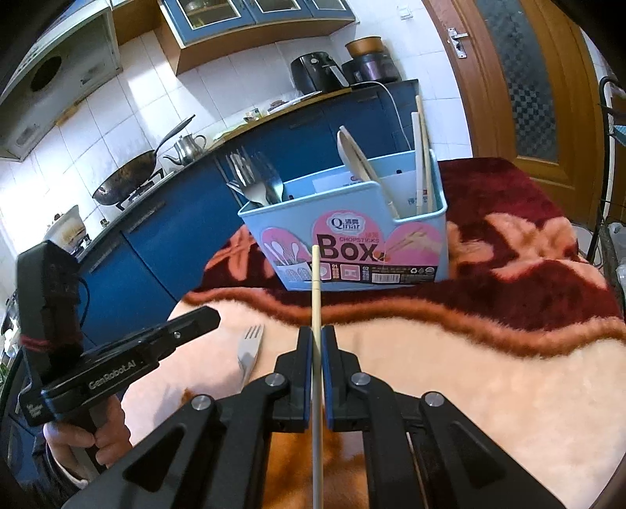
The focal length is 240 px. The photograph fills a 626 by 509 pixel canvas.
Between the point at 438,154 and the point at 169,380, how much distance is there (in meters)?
1.70

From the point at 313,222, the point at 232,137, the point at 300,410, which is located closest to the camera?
the point at 300,410

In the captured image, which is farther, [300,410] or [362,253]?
[362,253]

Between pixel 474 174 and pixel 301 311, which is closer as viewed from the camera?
pixel 301 311

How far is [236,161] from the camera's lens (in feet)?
0.77

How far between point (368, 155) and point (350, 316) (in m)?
1.01

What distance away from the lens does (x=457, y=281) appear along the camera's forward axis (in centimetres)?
19.1

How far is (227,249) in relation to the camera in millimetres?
445

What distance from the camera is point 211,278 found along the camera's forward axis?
396 millimetres

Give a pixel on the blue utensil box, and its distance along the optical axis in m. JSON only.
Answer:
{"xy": [352, 251], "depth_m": 0.208}

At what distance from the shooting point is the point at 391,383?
15.1 centimetres

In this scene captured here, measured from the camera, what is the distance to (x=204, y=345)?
0.26 metres

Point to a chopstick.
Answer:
(316, 282)

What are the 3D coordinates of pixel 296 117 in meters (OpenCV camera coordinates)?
(-0.064, -0.573, 0.755)

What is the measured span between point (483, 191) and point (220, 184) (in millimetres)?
722

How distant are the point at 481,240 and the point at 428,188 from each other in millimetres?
95

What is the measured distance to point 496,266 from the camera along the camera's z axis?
0.649 feet

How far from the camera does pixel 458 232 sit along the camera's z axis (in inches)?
9.26

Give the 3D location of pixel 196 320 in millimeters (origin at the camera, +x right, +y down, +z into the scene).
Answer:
(-86, 36, 159)
